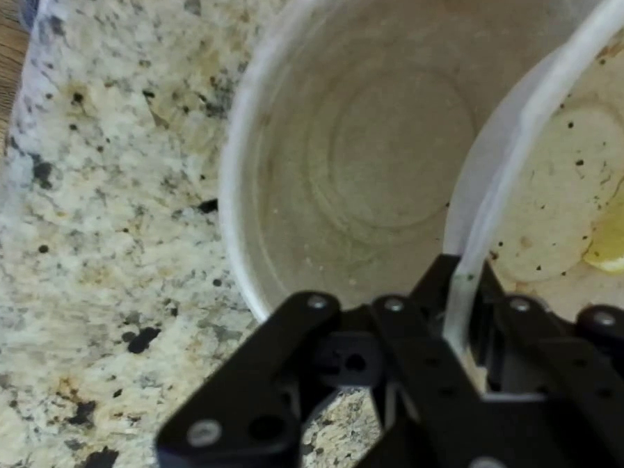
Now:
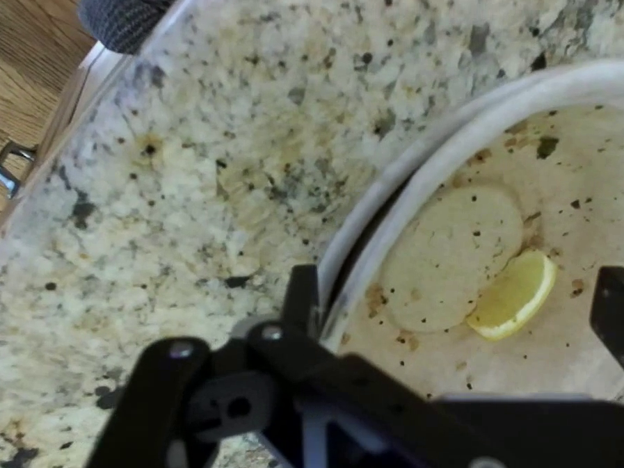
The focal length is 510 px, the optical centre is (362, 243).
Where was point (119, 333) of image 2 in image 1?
[121, 279]
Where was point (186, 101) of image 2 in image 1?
[91, 41]
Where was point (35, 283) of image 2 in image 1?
[28, 249]
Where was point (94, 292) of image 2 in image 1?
[83, 246]
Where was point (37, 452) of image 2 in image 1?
[95, 404]
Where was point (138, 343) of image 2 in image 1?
[142, 285]
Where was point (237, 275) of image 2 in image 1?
[207, 199]
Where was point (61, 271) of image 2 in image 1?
[46, 233]
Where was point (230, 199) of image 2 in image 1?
[171, 127]
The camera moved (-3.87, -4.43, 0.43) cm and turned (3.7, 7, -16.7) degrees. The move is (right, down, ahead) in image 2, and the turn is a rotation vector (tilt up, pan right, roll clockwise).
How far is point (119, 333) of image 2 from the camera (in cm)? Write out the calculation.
In image 1: (121, 279)
Lens distortion: small
Without the rotation = (121, 279) rotated by (-3.7, -7, 16.7) degrees = (35, 230)
Disparity in y = 230 − 333 = -103 px
Pixels from centre = 230 − 243 = -13 px
Depth = (focal length × move down − pixels from centre × move ahead) ÷ disparity = (510 × (-4.43) − (-13) × 0.43) ÷ (-103) = (-2259.3 − (-5.59)) ÷ (-103) = -2253.71 ÷ (-103) = 21.9 cm
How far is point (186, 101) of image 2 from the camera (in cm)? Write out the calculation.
In image 1: (91, 41)
Lens distortion: small
Without the rotation = (91, 41) rotated by (-3.7, -7, 16.7) degrees = (85, -15)
Disparity in y = -15 − 101 = -116 px
Pixels from centre = -15 − 243 = -258 px
Depth = (focal length × move down − pixels from centre × move ahead) ÷ disparity = (510 × (-4.43) − (-258) × 0.43) ÷ (-116) = (-2259.3 − (-110.94)) ÷ (-116) = -2148.36 ÷ (-116) = 18.5 cm
